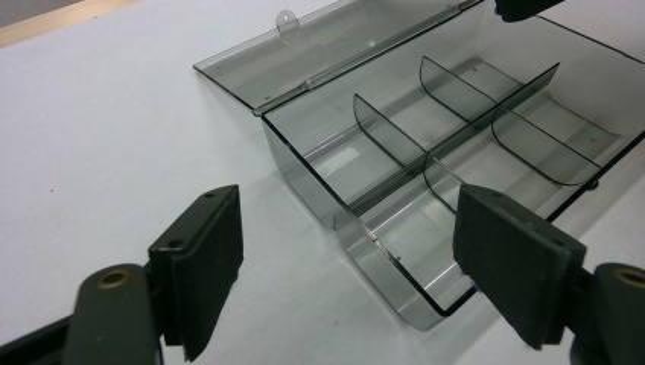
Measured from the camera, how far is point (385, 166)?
0.659 ft

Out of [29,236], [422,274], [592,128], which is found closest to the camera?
[422,274]

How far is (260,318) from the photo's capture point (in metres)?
0.156

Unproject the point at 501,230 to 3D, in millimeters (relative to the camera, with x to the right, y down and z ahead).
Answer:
(42, 11, 77)

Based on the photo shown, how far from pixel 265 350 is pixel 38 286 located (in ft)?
0.412

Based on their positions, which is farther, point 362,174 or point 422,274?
point 362,174

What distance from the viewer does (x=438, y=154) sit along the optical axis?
0.610ft

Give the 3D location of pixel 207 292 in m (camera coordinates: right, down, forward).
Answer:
(-0.026, 0.024, 0.073)

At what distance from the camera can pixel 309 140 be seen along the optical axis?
8.32 inches

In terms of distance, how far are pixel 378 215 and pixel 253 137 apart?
3.92 inches

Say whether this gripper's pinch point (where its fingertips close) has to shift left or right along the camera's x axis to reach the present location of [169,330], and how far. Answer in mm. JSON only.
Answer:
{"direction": "left", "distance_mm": 41}

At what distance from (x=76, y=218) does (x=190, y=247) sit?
0.569 ft

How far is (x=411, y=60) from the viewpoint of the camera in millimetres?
218

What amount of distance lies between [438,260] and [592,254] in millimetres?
77

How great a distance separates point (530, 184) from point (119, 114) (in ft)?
0.915

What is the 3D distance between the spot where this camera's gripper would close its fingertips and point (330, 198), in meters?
0.030

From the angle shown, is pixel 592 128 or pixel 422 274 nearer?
pixel 422 274

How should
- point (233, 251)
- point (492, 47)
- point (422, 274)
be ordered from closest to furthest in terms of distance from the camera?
point (233, 251) → point (422, 274) → point (492, 47)

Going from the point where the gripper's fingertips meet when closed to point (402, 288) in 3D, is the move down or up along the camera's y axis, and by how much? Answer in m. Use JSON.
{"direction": "down", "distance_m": 0.034}

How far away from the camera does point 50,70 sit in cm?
27.6

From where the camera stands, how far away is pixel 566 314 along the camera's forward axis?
0.215 feet

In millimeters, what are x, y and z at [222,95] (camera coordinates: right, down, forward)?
(-75, -66, 249)

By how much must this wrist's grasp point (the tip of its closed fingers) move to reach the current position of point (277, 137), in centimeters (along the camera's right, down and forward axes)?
(-3.2, -2.9, 4.8)

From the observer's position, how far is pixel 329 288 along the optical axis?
0.163 m

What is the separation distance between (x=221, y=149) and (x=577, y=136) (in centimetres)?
22.8

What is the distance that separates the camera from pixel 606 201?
0.181m

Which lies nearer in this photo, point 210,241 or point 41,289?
point 210,241
